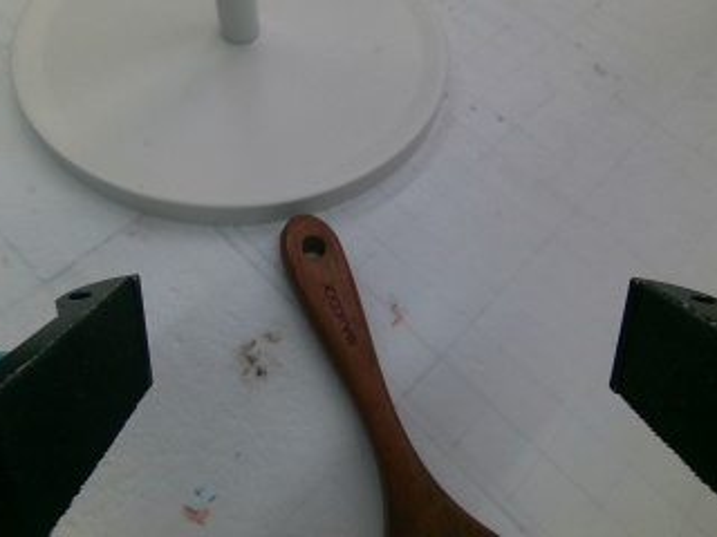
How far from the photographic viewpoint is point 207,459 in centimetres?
15.6

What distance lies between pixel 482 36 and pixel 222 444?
0.245 m

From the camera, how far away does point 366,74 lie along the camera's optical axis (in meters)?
0.232

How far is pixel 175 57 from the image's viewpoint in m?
0.222

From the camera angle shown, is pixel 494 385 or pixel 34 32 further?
pixel 34 32

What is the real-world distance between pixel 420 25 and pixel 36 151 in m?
0.194

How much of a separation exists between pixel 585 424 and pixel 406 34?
19.8 centimetres

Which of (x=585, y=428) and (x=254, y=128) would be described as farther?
(x=254, y=128)

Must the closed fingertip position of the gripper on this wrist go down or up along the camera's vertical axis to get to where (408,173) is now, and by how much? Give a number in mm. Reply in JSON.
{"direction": "up", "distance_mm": 50}

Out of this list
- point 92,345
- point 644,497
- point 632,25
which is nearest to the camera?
point 92,345

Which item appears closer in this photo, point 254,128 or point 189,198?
point 189,198

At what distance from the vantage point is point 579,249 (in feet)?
0.702

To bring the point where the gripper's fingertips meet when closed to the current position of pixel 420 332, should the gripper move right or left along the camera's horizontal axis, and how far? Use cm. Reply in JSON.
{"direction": "right", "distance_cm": 2.0}

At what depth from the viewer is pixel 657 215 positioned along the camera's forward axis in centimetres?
22.8

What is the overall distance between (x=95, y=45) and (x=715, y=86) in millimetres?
324

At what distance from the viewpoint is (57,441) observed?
2.55 inches

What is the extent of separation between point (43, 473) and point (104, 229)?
0.146m

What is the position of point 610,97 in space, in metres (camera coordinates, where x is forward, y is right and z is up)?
(0.262, 0.132, 0.090)

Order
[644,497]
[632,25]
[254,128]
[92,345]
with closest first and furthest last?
[92,345] < [644,497] < [254,128] < [632,25]

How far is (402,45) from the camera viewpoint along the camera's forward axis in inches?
9.64

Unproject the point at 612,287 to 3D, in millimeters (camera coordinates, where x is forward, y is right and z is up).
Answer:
(207, 105, -8)

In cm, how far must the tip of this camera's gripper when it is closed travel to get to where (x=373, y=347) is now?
6.1

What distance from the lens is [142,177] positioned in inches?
7.45

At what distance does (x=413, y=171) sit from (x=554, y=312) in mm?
85

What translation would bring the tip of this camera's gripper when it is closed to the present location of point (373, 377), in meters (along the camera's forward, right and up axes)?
(0.050, 0.001, -0.029)

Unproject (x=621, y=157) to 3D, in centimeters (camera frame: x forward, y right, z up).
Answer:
(24.2, 12.7, 5.4)

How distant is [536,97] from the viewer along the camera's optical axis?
25.5 centimetres
